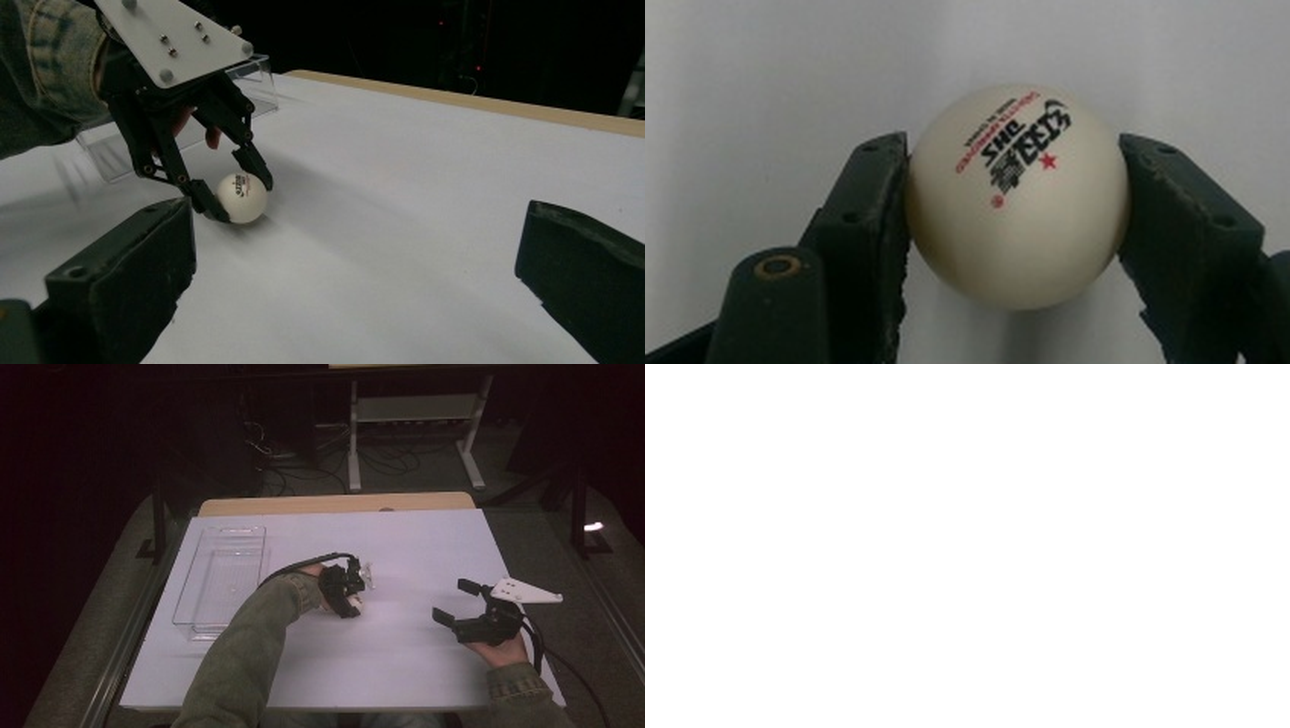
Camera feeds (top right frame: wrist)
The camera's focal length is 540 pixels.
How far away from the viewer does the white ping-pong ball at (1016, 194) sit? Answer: 0.071 m
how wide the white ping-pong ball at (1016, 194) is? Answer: 0.033 m
